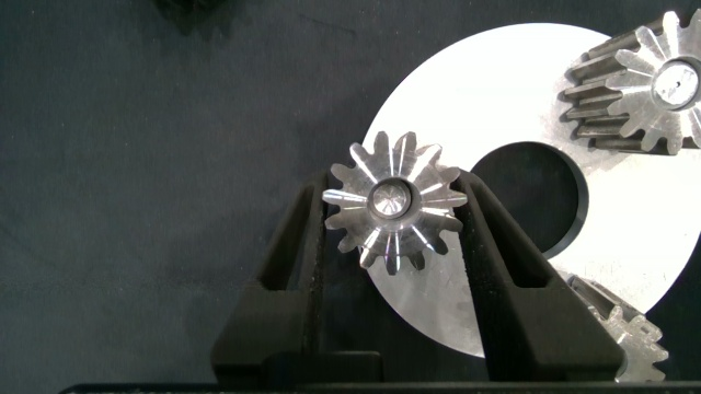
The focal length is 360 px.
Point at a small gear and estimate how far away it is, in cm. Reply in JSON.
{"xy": [395, 198], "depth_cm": 10.4}
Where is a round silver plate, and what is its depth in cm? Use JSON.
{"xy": [478, 103], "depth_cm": 13.4}
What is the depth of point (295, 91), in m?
0.148
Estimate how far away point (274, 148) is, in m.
0.153
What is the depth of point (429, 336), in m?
0.153
